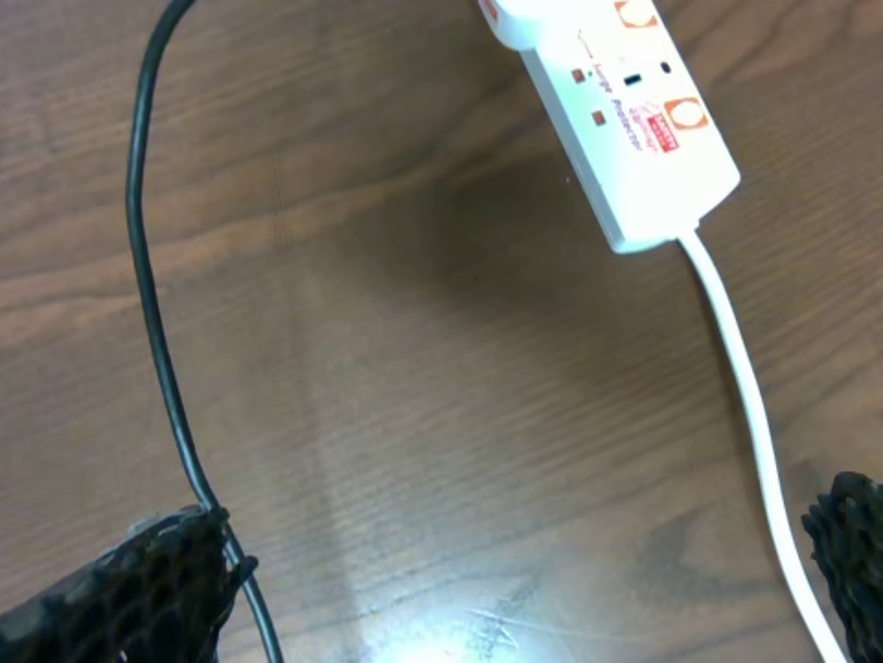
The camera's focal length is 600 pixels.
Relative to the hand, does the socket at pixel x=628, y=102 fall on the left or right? right
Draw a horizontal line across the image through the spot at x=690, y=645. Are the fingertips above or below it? above
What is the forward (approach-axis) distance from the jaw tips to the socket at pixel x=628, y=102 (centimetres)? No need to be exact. 21 centimetres
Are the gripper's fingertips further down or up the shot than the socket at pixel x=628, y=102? down
